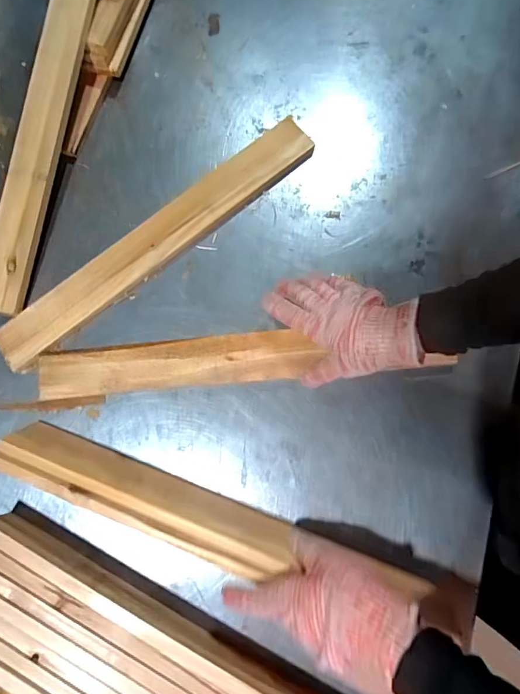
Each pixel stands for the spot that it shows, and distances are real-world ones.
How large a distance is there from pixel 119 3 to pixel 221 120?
0.21 metres

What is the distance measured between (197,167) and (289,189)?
144 millimetres

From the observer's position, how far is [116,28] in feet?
1.86

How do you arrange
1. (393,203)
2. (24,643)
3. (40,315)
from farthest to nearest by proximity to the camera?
(393,203) > (40,315) > (24,643)

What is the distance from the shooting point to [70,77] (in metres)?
0.54

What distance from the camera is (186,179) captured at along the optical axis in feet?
1.95

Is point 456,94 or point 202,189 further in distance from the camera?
point 456,94

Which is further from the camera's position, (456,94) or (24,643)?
(456,94)

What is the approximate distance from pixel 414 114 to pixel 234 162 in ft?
0.89

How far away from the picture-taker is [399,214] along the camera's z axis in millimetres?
572

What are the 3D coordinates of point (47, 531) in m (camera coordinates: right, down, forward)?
(-0.245, 0.211, 0.481)

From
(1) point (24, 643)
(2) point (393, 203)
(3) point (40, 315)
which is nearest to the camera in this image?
(1) point (24, 643)

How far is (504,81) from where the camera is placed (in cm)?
61.1

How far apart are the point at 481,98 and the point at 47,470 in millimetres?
749

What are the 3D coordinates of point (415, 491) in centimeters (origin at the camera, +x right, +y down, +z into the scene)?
(17.5, 16.3, 50.6)

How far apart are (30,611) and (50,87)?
2.060ft

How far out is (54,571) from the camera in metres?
0.43

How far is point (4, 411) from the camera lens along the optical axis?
0.51 m

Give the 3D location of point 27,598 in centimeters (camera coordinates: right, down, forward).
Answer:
(-23.4, 25.0, 42.1)

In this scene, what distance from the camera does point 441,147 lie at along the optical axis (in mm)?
597

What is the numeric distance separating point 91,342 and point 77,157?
275mm

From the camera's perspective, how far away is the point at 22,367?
0.51 metres

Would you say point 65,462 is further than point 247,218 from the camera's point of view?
No
